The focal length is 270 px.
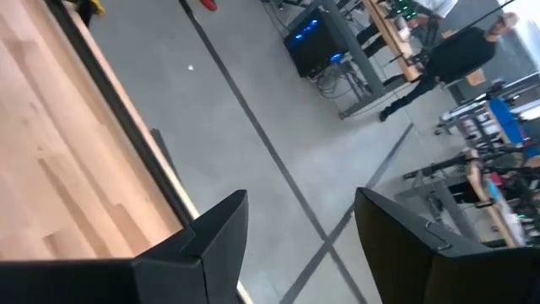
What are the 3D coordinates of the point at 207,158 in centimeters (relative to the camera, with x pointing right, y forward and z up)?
(-41.7, 168.4, -3.7)

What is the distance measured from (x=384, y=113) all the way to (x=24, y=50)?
381.0 centimetres

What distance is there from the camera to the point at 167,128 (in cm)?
158.0

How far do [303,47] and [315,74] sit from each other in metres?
0.297

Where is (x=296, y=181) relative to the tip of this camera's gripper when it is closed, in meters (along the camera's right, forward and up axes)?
(0.151, 2.034, -0.207)

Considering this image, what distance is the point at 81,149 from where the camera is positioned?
0.464 meters

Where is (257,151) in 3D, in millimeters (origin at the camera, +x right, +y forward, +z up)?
(-131, 1988, 5)

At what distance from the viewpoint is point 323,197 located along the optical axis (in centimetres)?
228.1

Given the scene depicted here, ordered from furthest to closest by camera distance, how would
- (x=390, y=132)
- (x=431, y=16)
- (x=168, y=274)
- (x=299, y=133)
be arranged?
(x=390, y=132)
(x=431, y=16)
(x=299, y=133)
(x=168, y=274)

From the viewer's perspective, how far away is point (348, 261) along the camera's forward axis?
2170 millimetres

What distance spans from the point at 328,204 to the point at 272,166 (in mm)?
635

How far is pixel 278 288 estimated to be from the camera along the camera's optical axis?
1645mm

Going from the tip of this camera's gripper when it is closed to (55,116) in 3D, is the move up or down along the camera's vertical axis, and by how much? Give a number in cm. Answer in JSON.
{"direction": "up", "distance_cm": 7.8}

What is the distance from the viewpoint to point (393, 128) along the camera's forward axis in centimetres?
399.6

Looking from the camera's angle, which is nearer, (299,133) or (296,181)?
(296,181)

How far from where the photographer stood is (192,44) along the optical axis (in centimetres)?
198.1

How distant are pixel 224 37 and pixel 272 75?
528mm

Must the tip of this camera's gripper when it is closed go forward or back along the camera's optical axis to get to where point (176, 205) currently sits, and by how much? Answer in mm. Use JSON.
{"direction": "forward", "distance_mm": 416}

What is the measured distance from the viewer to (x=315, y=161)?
242.0cm

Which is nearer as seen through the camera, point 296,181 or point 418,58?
point 296,181

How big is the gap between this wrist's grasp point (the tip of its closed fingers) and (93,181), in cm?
47.2

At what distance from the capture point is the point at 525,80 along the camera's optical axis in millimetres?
4092

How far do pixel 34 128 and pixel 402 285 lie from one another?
55.6cm

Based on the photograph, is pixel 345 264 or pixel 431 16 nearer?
pixel 345 264

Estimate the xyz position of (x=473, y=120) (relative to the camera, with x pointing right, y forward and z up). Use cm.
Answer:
(361.4, 496.1, 58.2)

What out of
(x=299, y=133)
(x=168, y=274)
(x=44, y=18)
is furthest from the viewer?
(x=299, y=133)

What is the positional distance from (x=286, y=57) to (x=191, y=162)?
1.679 metres
